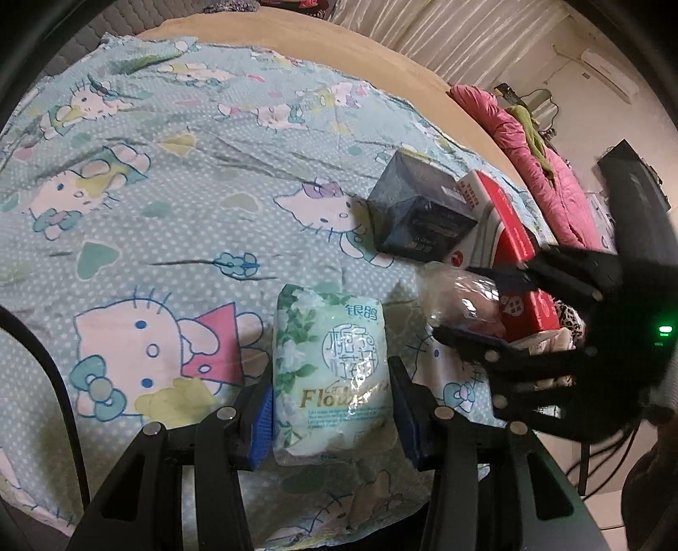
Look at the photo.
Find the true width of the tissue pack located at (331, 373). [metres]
It's about 0.047 metres across.
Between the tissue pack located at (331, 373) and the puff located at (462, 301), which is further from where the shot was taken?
The puff is further.
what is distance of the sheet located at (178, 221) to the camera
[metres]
It's 0.147 metres away.
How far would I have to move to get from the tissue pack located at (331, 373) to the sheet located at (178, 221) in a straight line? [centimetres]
Just about 14.1 centimetres.
